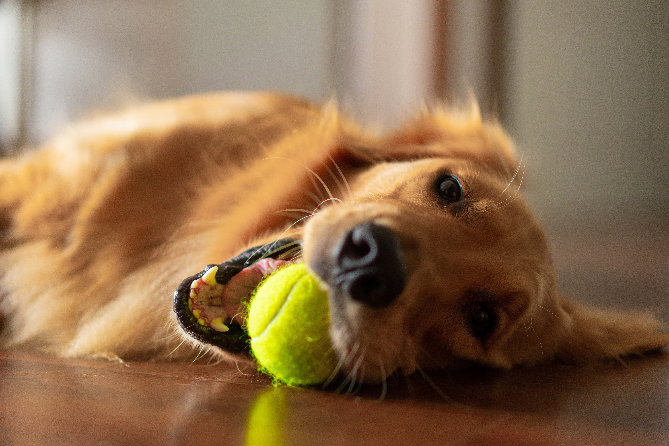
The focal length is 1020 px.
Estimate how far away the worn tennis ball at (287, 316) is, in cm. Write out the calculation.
Opposite edges: (292, 264), (292, 385)
Real size ≈ 6.7 cm
Apparent size = 385 - 264 = 121 px
Depth = focal length × real size / apparent size = 1020 × 6.7 / 121 = 56.5 cm
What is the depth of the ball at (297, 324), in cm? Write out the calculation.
Opposite edges: (292, 264), (292, 384)
Real size ≈ 6.6 cm
Apparent size = 384 - 264 = 120 px
Depth = focal length × real size / apparent size = 1020 × 6.6 / 120 = 56.1 cm
